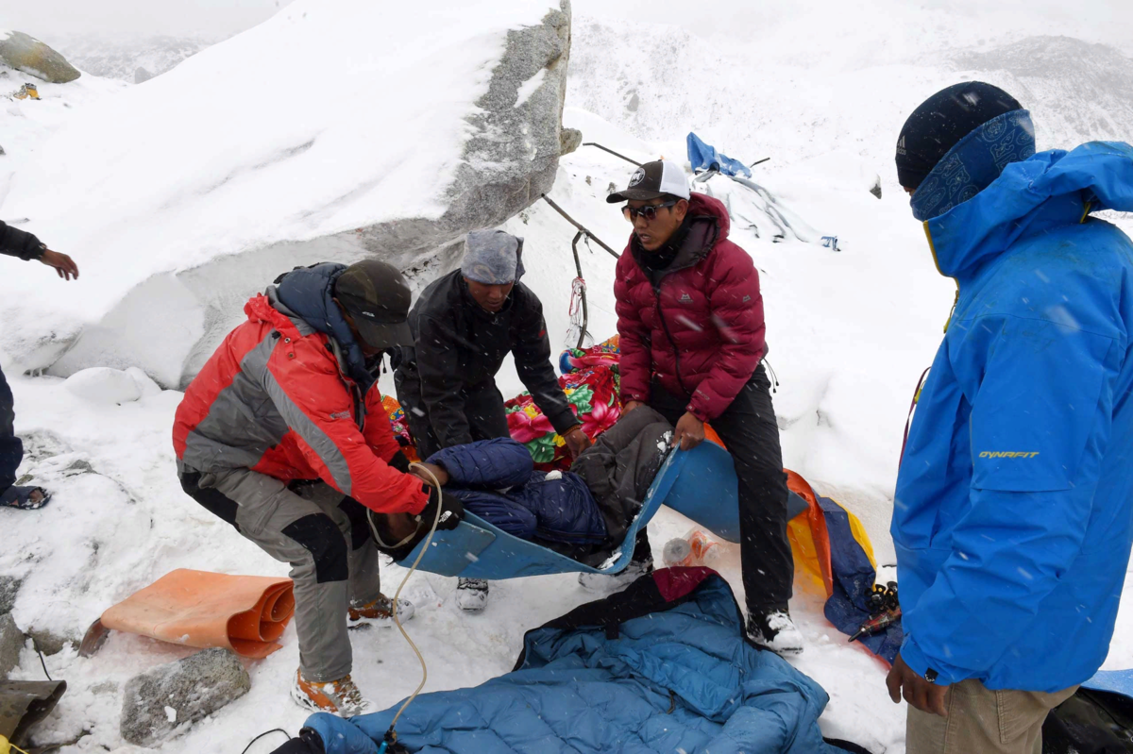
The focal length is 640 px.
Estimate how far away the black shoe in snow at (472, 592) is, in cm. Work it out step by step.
Endpoints: (472, 578), (472, 611)
Physical span ≈ 15.6 cm
Span in the image = 611 - 578 = 33 px
Depth = focal length × physical span / span in the image = 640 × 15.6 / 33 = 302.5 cm
